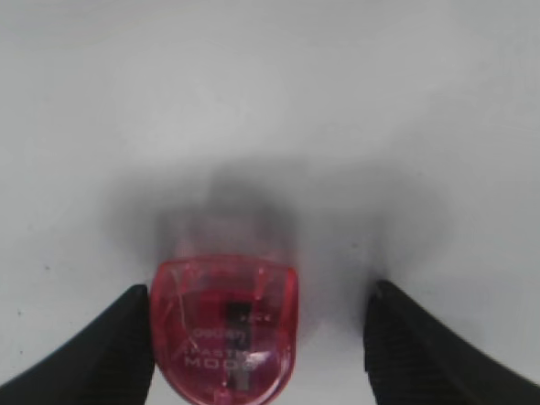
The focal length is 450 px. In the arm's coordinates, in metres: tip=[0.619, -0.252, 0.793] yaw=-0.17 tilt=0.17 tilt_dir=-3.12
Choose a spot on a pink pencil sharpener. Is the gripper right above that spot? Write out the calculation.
Pink pencil sharpener: pixel (224, 334)
Going straight down, the gripper lands at: (256, 296)
Gap right in the picture ≈ -0.005 m
Gap up in the picture ≈ 0.001 m
Picture right, in the arm's axes = (cos(yaw), sin(yaw)) = (cos(-0.17), sin(-0.17)) = (0.986, -0.169)
Picture up, in the arm's axes = (-sin(yaw), cos(yaw)) = (0.169, 0.986)
Move = gap right · picture right + gap up · picture up = -0.005 · (0.986, -0.169) + 0.001 · (0.169, 0.986) = (-0.005, 0.002) m
Goal = tip + move = (0.619, -0.252) + (-0.005, 0.002) = (0.614, -0.250) m
Distance to move = √((-0.005)² + 0.002²) = 0.005 m
Lined up (within 0.02 m)? 0.005 < 0.02, so yes
